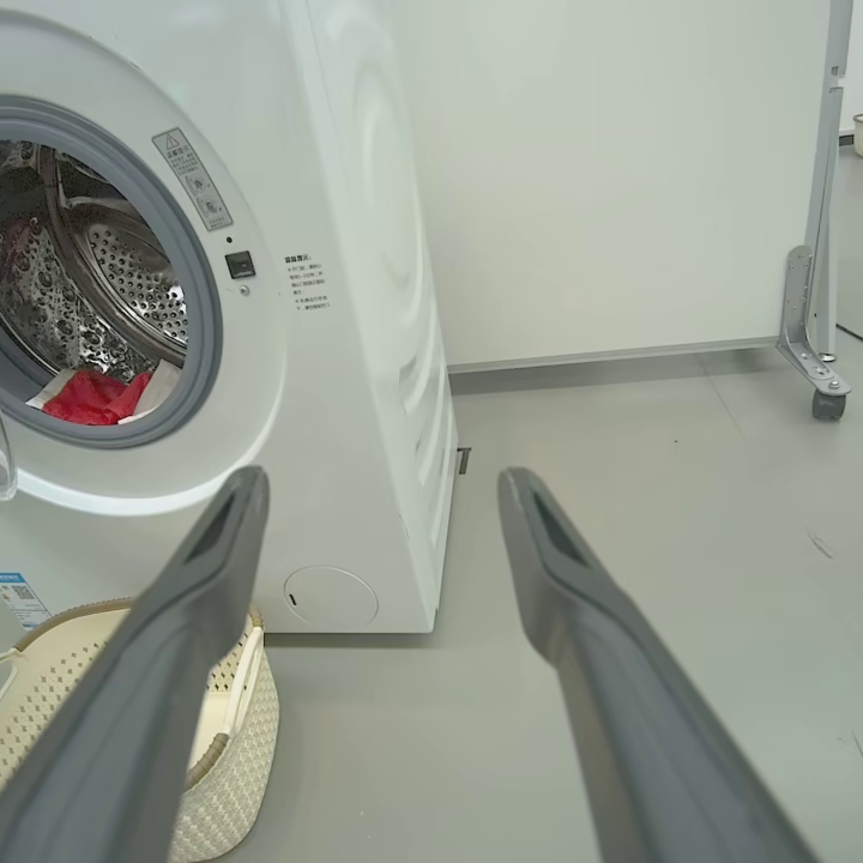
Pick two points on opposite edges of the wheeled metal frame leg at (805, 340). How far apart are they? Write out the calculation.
True size ≈ 24.0 cm
Edges: (786, 270), (828, 420)
Size in the image = √((828 - 786)² + (420 - 270)²) = 156 px
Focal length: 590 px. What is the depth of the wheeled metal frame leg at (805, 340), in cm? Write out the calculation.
Distance = focal length × true size / size in the image = 590 × 24.0 / 156 = 90.8 cm
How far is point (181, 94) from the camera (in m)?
0.389
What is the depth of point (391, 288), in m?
0.552
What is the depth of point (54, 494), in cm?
63.3
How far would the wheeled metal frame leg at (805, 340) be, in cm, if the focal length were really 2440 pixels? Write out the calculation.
Distance = focal length × true size / size in the image = 2440 × 24.0 / 156 = 375.4 cm
